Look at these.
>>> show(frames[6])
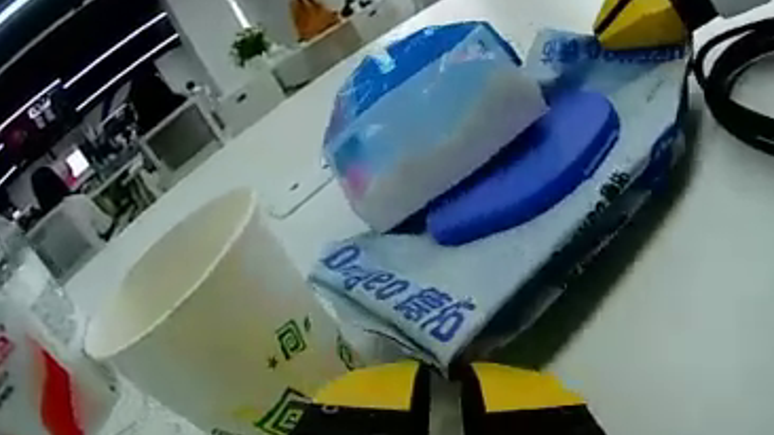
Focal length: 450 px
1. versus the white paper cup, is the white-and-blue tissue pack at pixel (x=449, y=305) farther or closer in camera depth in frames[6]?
farther
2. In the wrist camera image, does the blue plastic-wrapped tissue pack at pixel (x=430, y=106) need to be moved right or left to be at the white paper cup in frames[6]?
left
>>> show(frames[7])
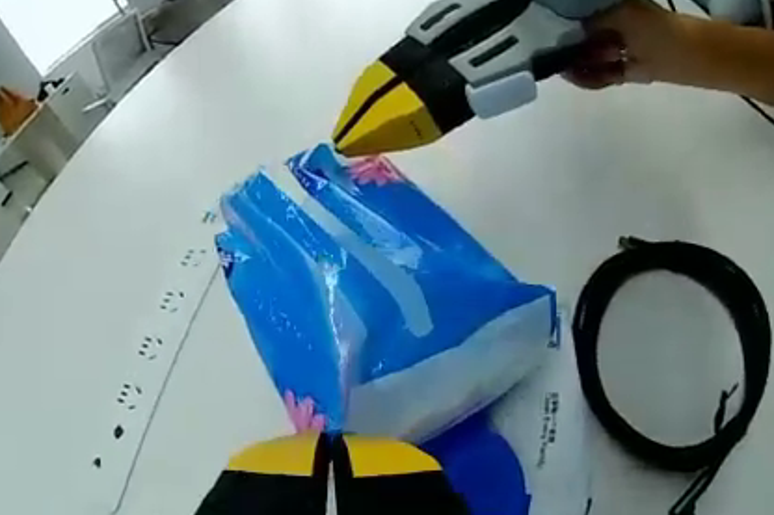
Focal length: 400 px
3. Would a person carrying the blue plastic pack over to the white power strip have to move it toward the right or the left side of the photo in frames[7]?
left
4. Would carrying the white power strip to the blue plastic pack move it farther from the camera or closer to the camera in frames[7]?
closer
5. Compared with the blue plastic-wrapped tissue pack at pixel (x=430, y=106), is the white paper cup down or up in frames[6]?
down
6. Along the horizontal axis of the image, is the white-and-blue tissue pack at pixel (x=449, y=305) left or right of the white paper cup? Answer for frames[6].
right
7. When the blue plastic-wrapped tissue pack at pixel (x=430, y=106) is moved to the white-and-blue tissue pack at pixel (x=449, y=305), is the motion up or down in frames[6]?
down
